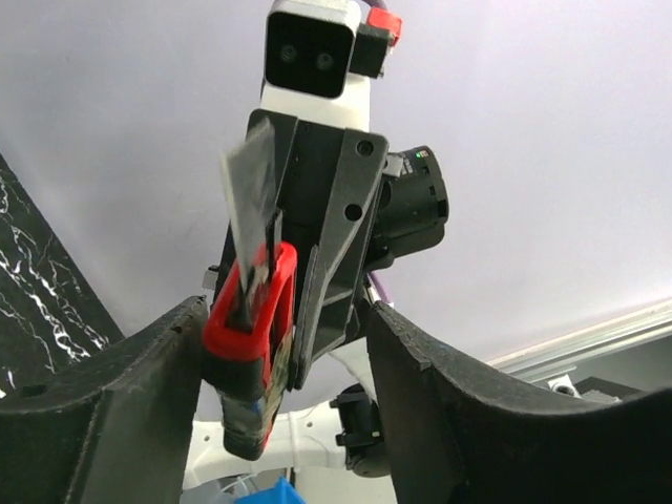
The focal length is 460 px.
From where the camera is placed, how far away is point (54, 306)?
599mm

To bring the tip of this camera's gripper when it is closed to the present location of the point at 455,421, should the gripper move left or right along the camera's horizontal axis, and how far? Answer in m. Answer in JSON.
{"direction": "right", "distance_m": 0.035}

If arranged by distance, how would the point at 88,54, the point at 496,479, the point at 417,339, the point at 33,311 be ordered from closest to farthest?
the point at 496,479 < the point at 417,339 < the point at 33,311 < the point at 88,54

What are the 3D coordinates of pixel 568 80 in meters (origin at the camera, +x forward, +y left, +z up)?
(0.639, -0.311, 0.231)

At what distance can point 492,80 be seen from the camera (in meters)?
0.64

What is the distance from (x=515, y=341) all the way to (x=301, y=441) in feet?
1.54

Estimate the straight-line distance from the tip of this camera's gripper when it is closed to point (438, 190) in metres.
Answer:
0.18

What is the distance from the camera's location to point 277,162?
203 mm

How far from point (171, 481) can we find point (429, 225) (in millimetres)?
244

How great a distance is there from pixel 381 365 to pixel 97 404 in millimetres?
76

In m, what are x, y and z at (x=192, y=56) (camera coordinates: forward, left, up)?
(0.620, 0.202, 0.275)

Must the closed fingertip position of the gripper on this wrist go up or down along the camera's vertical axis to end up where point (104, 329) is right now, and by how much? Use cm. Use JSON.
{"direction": "down", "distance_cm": 10.4}

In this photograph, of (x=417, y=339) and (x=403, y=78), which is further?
(x=403, y=78)

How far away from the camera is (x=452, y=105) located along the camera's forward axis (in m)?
0.65

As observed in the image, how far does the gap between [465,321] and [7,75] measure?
804 millimetres

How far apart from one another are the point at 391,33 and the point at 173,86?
0.50m

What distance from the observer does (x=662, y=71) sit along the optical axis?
63.4cm

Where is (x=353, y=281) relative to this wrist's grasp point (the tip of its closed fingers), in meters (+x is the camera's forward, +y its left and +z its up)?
(0.072, -0.025, 0.005)

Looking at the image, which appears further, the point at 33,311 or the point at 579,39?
the point at 579,39

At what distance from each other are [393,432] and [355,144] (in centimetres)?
13.6

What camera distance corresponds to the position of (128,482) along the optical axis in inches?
3.00

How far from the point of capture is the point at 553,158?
26.74 inches

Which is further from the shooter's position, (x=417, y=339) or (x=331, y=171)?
(x=331, y=171)

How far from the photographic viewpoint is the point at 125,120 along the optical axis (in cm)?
64.1

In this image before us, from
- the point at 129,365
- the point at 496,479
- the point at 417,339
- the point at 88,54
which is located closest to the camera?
the point at 496,479

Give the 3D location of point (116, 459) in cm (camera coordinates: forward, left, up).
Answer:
(7.0, 3.6, -3.4)

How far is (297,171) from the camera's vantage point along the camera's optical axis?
0.22m
